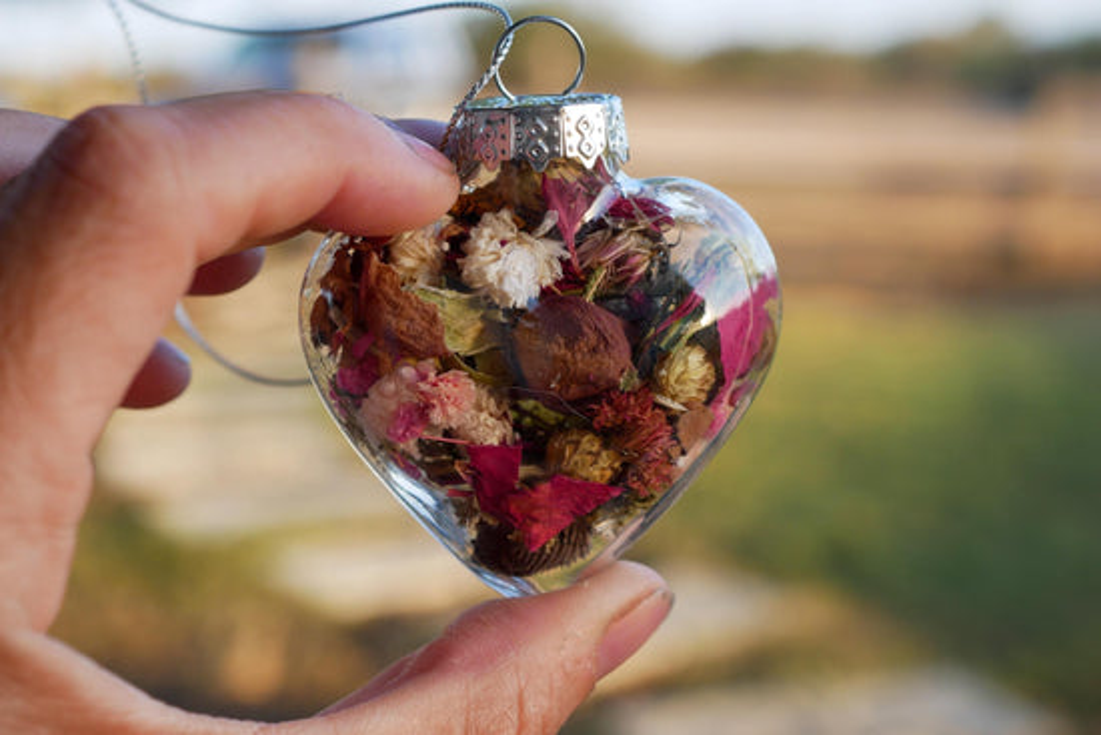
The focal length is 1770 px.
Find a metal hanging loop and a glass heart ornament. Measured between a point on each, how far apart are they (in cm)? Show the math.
Metal hanging loop: pixel (509, 43), depth ≈ 26.1 cm
Glass heart ornament: pixel (545, 343), depth ≈ 24.7 cm
Difference in the image plane ≈ 4.5 cm
Depth difference = 26.1 − 24.7 = 1.4 cm
Straight-line distance = √(difference in the image plane² + depth difference²) = √(4.5² + 1.4²) = 4.7 cm
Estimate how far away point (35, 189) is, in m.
0.211
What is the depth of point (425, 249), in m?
0.250
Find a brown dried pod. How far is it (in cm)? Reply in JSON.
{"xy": [571, 347], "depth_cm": 24.7}
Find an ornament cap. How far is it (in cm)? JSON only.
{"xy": [541, 133], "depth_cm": 25.3}
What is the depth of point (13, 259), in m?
0.208
